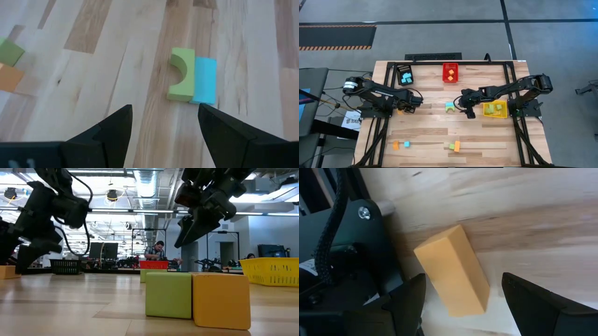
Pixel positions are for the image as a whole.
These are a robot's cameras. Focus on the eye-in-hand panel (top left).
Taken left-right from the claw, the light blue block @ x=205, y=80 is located 2.2 inches to the right.
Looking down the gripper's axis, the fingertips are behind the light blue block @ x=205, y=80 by 3.3 inches.
